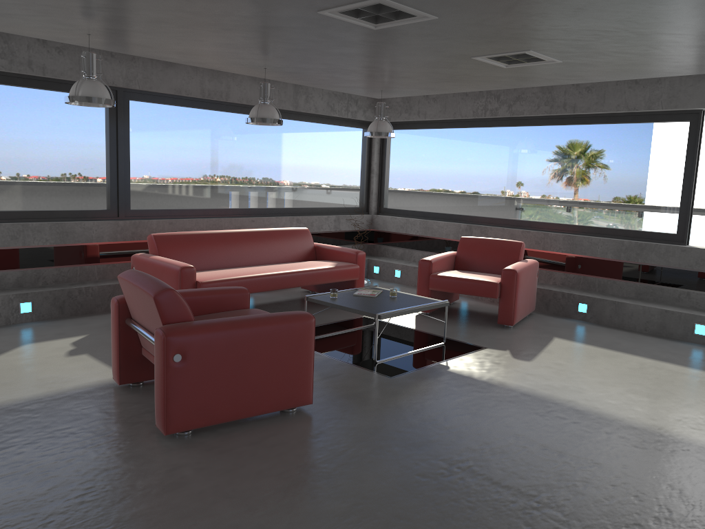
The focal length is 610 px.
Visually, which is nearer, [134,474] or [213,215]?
[134,474]

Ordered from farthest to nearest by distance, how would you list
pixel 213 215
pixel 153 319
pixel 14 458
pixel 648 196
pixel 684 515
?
pixel 213 215, pixel 648 196, pixel 153 319, pixel 14 458, pixel 684 515

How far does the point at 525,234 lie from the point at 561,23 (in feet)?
14.3

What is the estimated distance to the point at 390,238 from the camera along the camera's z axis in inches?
386

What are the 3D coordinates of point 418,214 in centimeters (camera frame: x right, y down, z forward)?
(103, -78, 953)

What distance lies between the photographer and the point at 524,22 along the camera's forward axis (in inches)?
159

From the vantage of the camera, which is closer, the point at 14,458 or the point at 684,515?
the point at 684,515

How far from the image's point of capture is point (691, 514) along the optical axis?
9.92ft

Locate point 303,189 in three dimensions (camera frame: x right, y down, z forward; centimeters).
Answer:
(-73, -111, 910)

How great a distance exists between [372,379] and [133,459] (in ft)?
6.63

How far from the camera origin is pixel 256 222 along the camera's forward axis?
330 inches

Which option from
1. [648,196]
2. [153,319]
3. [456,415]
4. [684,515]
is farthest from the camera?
[648,196]

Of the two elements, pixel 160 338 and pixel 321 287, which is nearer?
pixel 160 338

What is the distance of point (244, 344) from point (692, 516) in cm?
257

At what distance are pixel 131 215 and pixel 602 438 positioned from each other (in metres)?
5.60

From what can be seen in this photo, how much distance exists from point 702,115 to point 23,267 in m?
7.47

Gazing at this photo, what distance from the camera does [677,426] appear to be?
4149 millimetres

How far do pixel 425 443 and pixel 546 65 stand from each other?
3.62 metres

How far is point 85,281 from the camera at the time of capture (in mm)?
6803

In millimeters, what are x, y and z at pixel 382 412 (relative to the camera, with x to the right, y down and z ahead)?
(204, 1011, 4159)

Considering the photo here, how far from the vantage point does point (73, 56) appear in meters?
6.41

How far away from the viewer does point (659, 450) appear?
3.75m

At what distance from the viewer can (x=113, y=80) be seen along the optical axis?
6.74m
